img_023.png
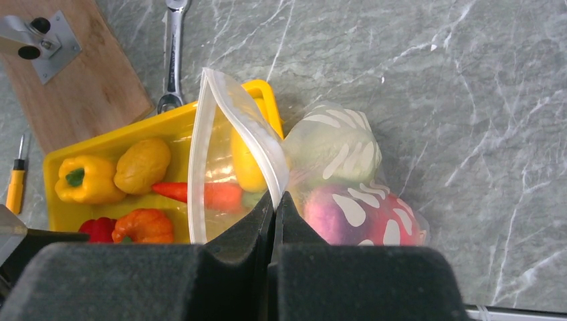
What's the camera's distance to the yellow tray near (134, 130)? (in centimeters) About 39.8 centimeters.
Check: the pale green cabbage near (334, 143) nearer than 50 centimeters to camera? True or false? True.
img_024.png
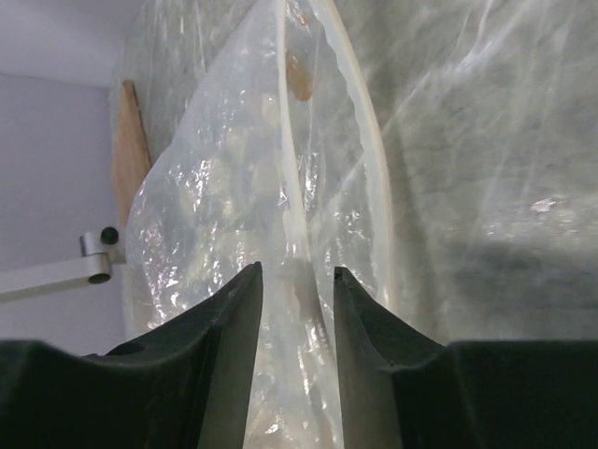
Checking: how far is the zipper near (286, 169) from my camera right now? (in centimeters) About 22.8 centimeters.
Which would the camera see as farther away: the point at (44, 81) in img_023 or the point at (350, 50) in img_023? The point at (44, 81) in img_023.
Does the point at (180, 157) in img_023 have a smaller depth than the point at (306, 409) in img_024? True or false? False.
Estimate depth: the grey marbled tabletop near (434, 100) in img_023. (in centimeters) About 36.6 centimeters.
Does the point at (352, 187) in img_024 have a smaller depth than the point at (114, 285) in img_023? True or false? False.
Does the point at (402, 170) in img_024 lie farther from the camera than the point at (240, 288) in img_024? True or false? True.
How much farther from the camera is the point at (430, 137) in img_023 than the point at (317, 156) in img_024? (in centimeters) 15.2 centimeters.
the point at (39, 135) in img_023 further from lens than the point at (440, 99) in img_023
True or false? True.
